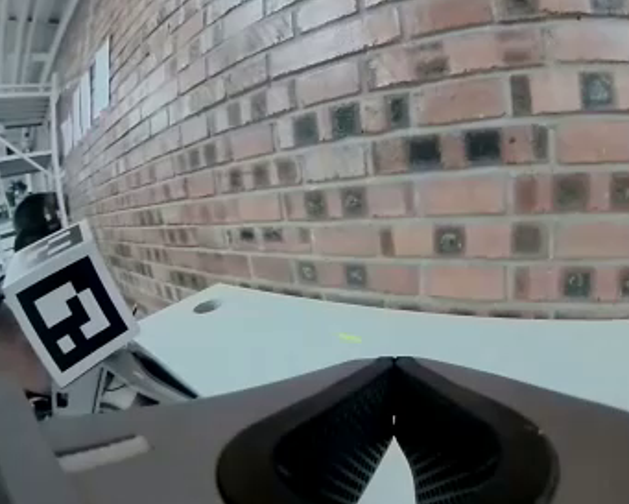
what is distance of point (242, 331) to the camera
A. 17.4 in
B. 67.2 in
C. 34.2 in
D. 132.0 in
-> A.
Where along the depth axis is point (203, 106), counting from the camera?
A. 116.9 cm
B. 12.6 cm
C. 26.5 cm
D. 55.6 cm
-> D.
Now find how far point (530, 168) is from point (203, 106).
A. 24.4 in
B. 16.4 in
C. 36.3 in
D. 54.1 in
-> A.
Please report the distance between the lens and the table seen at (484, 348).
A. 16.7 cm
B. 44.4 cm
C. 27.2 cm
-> C.
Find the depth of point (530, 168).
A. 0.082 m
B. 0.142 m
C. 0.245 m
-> C.
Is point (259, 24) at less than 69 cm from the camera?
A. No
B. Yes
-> B.
